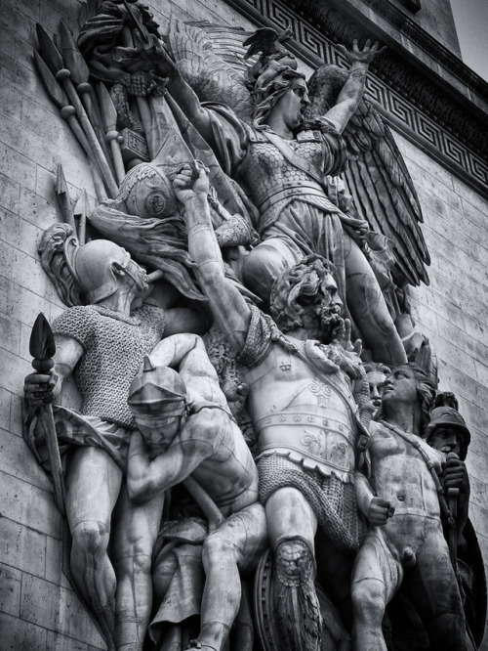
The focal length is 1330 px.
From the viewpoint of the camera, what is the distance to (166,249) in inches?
381

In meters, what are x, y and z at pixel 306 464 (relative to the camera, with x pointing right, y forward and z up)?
(0.42, 8.90, -0.93)

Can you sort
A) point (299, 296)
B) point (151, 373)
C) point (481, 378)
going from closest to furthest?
point (151, 373)
point (299, 296)
point (481, 378)

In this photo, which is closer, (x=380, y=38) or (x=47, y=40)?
(x=47, y=40)

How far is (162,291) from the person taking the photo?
9703 millimetres

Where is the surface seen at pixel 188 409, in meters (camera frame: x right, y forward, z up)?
(-0.35, 8.44, -0.53)

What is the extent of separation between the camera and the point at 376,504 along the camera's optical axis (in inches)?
353

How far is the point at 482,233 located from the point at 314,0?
3154mm

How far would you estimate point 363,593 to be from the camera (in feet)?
28.7

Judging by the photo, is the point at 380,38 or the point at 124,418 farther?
the point at 380,38

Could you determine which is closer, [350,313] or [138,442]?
[138,442]

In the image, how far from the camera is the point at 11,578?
759cm

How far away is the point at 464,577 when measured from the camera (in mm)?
10242

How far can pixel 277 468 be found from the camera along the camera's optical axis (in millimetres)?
8844

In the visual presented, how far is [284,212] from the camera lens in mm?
11008

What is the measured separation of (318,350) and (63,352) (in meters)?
1.92

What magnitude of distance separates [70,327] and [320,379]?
1852mm

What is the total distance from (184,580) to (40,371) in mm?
1551

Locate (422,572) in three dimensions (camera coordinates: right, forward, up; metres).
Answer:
(1.25, 9.34, -1.73)

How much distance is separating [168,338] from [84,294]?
674mm

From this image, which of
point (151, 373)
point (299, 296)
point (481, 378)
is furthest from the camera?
point (481, 378)

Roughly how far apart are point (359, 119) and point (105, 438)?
18.2 ft

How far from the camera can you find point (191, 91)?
1113cm
